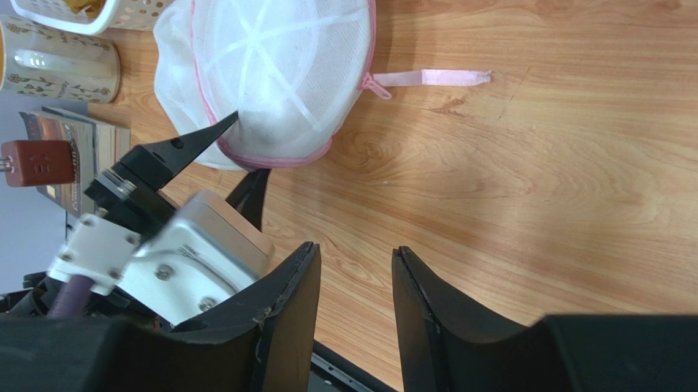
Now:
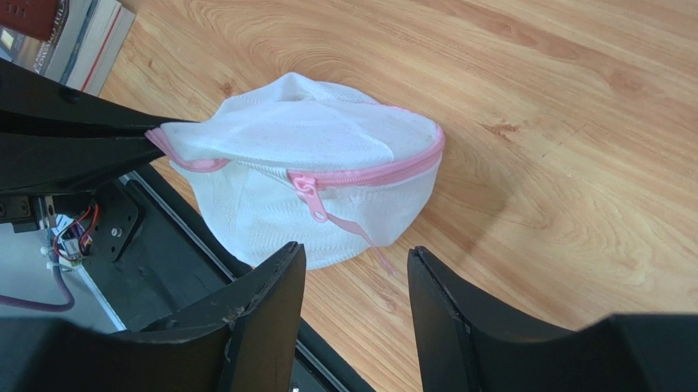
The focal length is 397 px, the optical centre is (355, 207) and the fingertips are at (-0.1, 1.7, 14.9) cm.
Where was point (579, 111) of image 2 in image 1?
[518, 56]
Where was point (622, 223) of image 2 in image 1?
[609, 158]
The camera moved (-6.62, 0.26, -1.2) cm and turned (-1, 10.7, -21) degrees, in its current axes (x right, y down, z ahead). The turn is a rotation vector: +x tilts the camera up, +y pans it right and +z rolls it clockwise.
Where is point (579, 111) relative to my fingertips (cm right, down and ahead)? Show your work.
Same point in image 1: (518, 56)
Lens distortion: small
With the camera's turn undone = (518, 56) rotated by (1, -10.7, 21) degrees = (480, 110)
Parallax in x = 480 − 579 = -99 px
Pixels from centre = 480 − 355 = 125 px
Depth = (focal length × move right − pixels from centre × move ahead) ÷ parallax = (397 × (-6.62) − 125 × (-1.2)) ÷ (-99) = (-2628.14 − (-150)) ÷ (-99) = -2478.14 ÷ (-99) = 25.0 cm
Right of the camera ≈ 14.2 cm
Down from the camera ≈ -6.2 cm
From the fingertips = (right, down, depth) − fingertips = (14.2, -6.2, 25.0) − (-0.1, 1.7, 14.9) = (14.3, -7.9, 10.1) cm
Would the fingertips close on that exact spot? no
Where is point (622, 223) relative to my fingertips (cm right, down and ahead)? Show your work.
Same point in image 1: (609, 158)
Lens distortion: small
With the camera's turn undone = (609, 158) rotated by (1, -10.7, 21) degrees = (518, 229)
Parallax in x = 518 − 622 = -104 px
Pixels from centre = 518 − 355 = 163 px
Depth = (focal length × move right − pixels from centre × move ahead) ÷ parallax = (397 × (-6.62) − 163 × (-1.2)) ÷ (-104) = (-2628.14 − (-195.6)) ÷ (-104) = -2432.54 ÷ (-104) = 23.4 cm
Right of the camera ≈ 16.0 cm
Down from the camera ≈ 1.0 cm
From the fingertips = (right, down, depth) − fingertips = (16.0, 1.0, 23.4) − (-0.1, 1.7, 14.9) = (16.1, -0.7, 8.5) cm
Would the fingertips close on that exact spot? no
